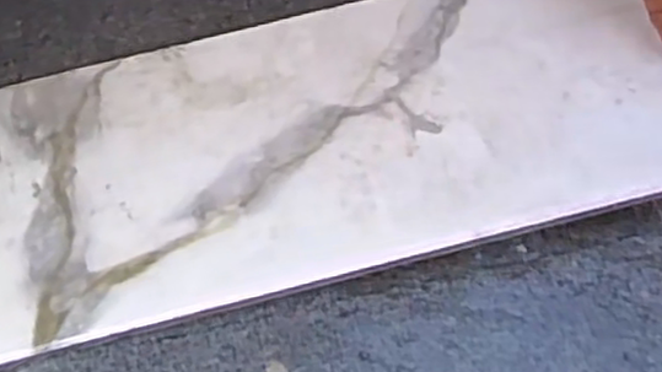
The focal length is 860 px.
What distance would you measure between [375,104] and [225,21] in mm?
84

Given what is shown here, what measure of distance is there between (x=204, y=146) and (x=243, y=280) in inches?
2.19

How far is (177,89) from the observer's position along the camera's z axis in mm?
332

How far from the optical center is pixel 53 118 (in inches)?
12.96

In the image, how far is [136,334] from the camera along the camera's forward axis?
301 millimetres

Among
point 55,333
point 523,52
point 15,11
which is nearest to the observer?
point 55,333

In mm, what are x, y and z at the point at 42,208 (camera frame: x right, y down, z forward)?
(-105, 8, 312)

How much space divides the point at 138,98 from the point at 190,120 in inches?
0.95

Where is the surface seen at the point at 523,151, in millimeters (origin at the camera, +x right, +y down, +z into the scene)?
(69, -12, 309)

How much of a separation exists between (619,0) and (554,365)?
0.146 m

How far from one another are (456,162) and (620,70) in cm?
7.4

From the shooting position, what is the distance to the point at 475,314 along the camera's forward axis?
0.307 metres

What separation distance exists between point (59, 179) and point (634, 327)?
214mm

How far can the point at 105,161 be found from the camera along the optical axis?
1.047 feet

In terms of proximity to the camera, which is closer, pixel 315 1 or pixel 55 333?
pixel 55 333

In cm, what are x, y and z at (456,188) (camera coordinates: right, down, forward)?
(4.4, 0.1, 30.6)

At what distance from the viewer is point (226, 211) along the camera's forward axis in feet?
1.009

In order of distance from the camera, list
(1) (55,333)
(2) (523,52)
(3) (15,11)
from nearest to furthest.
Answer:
(1) (55,333), (2) (523,52), (3) (15,11)

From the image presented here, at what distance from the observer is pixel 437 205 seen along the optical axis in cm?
30.5

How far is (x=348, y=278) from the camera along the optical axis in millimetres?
310

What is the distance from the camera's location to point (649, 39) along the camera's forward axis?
330 millimetres

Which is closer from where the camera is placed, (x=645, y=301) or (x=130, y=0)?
(x=645, y=301)

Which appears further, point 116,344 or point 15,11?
point 15,11
